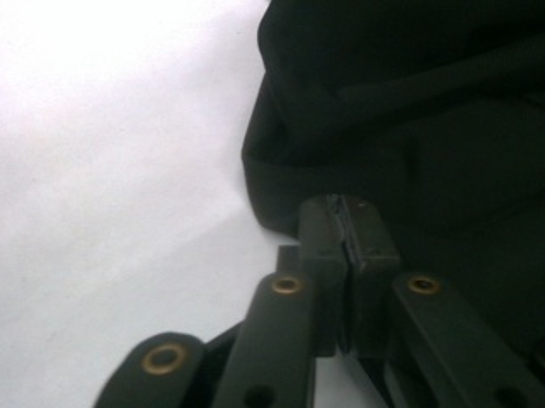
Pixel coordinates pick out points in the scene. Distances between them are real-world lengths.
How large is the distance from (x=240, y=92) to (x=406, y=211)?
0.244 feet

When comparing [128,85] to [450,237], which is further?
[128,85]

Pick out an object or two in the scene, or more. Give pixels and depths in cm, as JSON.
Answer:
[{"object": "dark cloth", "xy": [491, 128], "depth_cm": 12.9}]

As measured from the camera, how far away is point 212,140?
13.1cm

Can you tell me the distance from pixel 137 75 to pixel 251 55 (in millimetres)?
43

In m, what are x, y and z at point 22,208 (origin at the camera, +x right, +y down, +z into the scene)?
(-0.077, 0.001, 0.119)

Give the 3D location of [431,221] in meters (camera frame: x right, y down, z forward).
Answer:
(0.049, 0.005, 0.110)

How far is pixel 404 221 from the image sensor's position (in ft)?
0.36

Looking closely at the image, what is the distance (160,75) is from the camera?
14.0 centimetres

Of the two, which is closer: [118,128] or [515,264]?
[515,264]

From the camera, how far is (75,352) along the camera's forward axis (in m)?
0.10

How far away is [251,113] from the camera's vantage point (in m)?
0.13

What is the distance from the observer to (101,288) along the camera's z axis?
111 mm

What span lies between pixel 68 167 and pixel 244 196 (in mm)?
59

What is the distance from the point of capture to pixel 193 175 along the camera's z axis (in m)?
0.12

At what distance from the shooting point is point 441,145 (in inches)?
4.84

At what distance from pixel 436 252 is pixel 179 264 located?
0.08 m
